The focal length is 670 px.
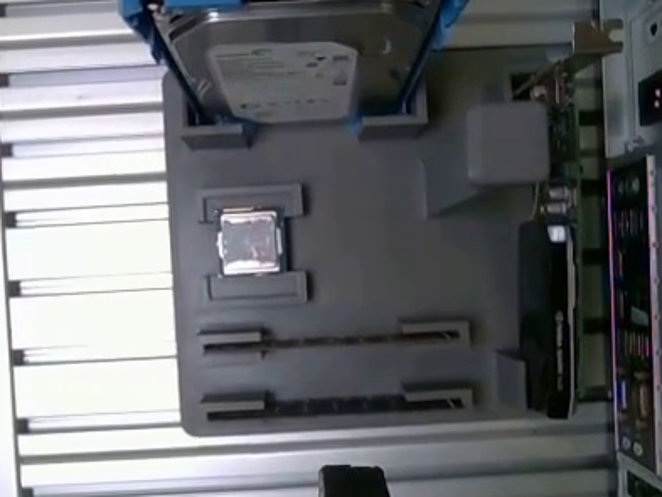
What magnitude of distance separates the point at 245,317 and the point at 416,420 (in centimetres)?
11.2

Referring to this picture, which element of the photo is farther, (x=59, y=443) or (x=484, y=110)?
(x=59, y=443)

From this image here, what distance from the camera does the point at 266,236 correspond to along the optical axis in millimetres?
359

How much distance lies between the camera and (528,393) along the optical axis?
0.34 meters

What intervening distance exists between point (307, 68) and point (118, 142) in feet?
0.48

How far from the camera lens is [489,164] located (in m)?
0.24

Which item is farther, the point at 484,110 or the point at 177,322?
the point at 177,322

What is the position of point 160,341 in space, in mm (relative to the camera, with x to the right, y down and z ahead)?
(-97, 53, 373)

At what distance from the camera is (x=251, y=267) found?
35.8 centimetres

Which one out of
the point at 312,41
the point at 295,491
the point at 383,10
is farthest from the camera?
the point at 295,491

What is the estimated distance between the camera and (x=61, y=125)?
37.6 centimetres

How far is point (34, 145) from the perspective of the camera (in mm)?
375

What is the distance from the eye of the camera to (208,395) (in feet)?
1.19

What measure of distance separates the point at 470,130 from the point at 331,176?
0.462ft

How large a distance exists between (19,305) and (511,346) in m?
0.28

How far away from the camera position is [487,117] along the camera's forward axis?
0.24 metres

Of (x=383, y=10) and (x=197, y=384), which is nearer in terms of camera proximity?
(x=383, y=10)

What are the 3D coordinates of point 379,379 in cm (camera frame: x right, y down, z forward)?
(2.7, 7.3, 36.9)

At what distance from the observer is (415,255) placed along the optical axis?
0.37 meters

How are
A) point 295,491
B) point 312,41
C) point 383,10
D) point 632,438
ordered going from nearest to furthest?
point 383,10 → point 312,41 → point 632,438 → point 295,491

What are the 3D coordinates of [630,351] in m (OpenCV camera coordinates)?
(0.158, 0.054, 0.354)

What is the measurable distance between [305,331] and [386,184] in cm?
9.3

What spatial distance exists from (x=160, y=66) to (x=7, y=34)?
3.54 inches
